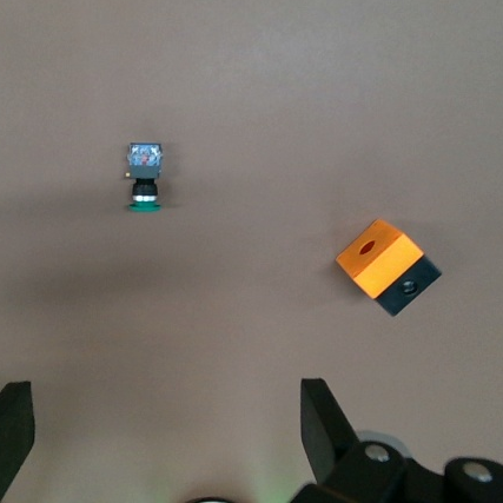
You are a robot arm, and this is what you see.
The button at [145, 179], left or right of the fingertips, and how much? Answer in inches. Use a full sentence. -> The lateral shift required before the jaws line up with the button at [145, 179] is 2 inches to the left.
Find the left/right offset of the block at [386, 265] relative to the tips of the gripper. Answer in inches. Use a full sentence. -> Compared with the fingertips, the block at [386, 265] sits off to the side by 9 inches to the right.
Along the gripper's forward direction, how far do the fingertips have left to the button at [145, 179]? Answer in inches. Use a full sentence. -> For the fingertips to be even with the button at [145, 179], the arm must advance 15 inches.
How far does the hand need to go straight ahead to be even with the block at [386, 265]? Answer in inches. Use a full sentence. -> Ignoring sideways offset, the block at [386, 265] is ahead of the fingertips along the gripper's axis by 13 inches.
